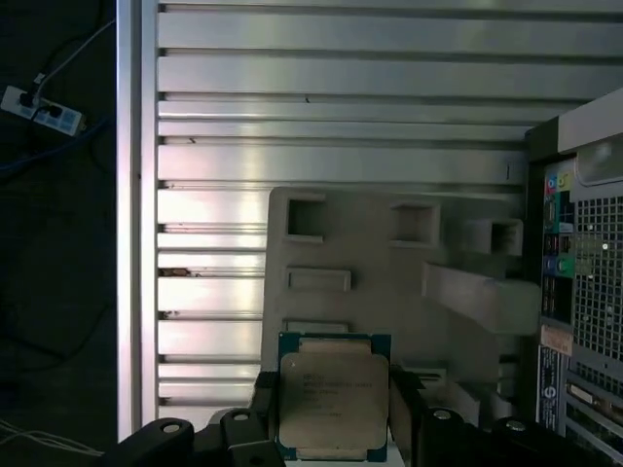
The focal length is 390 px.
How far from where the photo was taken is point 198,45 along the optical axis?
34.6 cm

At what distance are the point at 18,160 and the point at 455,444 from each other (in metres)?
1.404

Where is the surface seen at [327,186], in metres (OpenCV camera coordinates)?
(0.016, -0.048, 0.351)

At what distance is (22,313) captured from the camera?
1.159m

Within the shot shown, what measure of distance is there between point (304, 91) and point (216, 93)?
0.260 ft

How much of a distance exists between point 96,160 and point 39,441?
88.7cm

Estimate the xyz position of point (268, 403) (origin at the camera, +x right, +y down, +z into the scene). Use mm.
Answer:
(-14, 55, 128)

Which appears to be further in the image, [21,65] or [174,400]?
[21,65]

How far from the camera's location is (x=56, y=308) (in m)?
1.159

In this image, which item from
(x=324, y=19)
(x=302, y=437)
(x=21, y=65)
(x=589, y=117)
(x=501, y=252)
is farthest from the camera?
(x=21, y=65)

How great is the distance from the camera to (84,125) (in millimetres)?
1147

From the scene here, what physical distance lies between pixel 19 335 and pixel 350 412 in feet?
4.501

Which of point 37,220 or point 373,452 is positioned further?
point 37,220

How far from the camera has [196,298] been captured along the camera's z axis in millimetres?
351

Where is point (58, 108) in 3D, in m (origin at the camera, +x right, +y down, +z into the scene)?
(-0.741, -0.386, 1.126)

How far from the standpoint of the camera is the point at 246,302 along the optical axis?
351mm

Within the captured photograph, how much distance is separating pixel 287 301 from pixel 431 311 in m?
0.130

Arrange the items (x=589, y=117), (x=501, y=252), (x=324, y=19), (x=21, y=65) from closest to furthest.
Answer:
(x=589, y=117) < (x=501, y=252) < (x=324, y=19) < (x=21, y=65)

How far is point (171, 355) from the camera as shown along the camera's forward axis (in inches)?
13.94

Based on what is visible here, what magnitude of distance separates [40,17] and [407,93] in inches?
51.53

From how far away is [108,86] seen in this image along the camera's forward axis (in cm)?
114.8

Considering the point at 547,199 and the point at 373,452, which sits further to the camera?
the point at 547,199

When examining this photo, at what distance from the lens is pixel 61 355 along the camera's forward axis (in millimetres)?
1166
